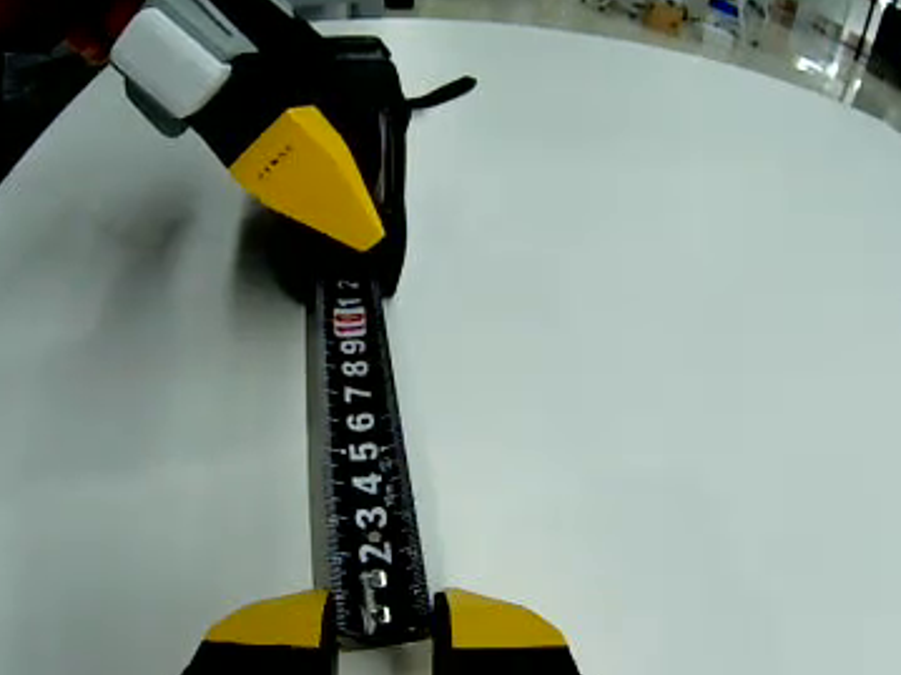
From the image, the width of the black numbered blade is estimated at 2 centimetres.
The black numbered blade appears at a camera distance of 11 centimetres.
